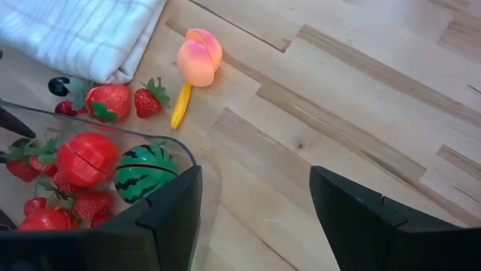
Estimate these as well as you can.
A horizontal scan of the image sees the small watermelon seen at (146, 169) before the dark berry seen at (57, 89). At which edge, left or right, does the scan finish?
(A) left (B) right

(A) left

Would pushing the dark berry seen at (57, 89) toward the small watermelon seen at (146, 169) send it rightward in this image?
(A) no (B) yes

(B) yes

